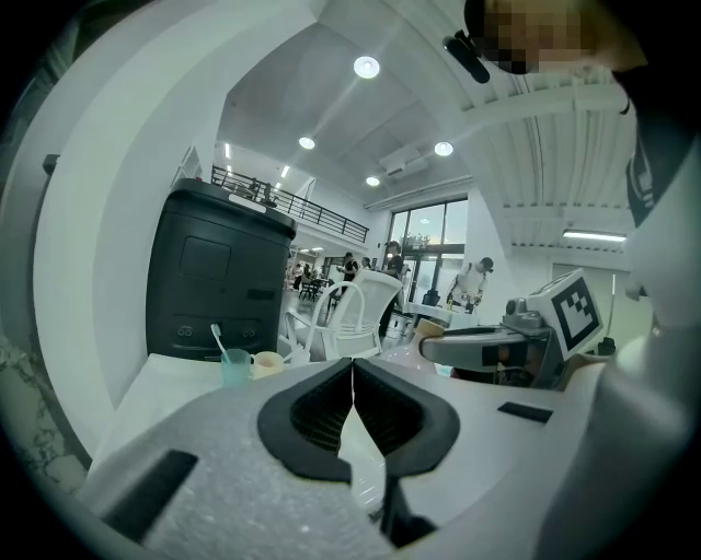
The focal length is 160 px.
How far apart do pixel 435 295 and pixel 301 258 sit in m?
5.028

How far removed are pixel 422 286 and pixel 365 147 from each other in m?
5.190

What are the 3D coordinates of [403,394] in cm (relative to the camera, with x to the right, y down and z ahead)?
(2.3, 5.1, 6.2)

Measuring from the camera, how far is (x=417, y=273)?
6037 millimetres

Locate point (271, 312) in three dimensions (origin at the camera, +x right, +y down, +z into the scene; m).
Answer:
(-0.338, 0.147, 0.658)

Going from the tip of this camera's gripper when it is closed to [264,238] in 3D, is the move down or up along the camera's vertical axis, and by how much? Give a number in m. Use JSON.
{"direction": "up", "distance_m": 0.206}

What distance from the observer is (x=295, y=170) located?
524.9 cm

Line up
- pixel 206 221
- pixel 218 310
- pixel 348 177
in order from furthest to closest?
pixel 348 177 → pixel 218 310 → pixel 206 221

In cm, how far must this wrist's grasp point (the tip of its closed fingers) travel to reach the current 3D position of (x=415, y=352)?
8.6

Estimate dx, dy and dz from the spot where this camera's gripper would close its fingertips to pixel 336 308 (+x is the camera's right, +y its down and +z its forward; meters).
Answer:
(-0.073, 0.095, 0.670)

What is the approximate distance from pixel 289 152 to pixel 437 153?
15.332ft

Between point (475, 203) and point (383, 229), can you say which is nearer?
point (475, 203)

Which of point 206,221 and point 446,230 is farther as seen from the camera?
point 446,230

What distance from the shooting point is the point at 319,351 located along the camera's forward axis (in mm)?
767

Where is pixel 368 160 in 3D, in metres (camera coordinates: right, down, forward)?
(0.632, -4.112, 5.017)

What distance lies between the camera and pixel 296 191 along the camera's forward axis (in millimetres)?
5722

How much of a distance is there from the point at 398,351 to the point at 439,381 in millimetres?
108

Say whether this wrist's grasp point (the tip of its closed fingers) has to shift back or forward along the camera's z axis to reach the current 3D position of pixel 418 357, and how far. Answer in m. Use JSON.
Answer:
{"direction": "forward", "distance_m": 0.049}

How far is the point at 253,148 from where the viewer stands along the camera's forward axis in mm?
4148

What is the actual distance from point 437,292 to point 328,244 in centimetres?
451.5

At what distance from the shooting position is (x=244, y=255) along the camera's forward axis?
540mm

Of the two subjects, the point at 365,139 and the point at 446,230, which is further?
the point at 446,230

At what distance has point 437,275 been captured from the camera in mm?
5420

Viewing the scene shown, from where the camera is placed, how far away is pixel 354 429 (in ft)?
1.021

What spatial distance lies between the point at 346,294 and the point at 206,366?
602mm

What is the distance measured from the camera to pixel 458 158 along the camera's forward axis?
12.103ft

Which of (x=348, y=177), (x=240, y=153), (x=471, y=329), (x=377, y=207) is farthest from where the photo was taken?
(x=377, y=207)
